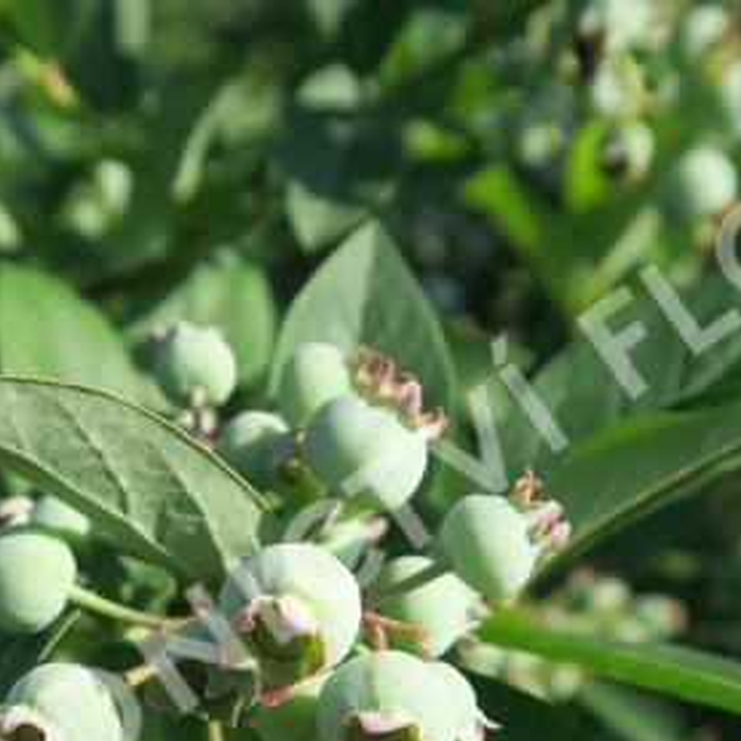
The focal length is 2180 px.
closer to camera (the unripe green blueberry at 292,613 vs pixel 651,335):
The unripe green blueberry at 292,613
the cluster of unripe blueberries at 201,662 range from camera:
17.9 cm
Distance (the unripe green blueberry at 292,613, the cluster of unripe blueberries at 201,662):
1.7 cm
